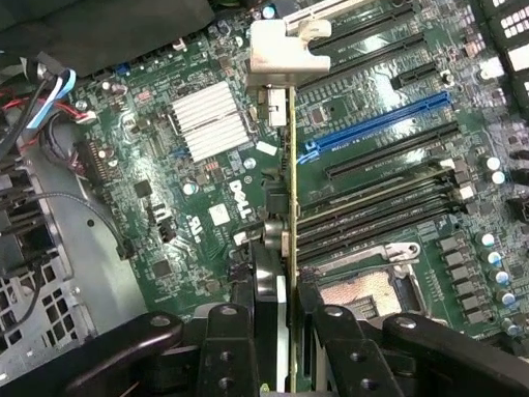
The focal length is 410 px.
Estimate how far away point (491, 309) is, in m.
0.27
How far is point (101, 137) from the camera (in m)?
0.29
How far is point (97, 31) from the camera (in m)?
0.21
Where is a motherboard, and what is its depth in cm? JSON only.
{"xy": [429, 209], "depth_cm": 27.0}
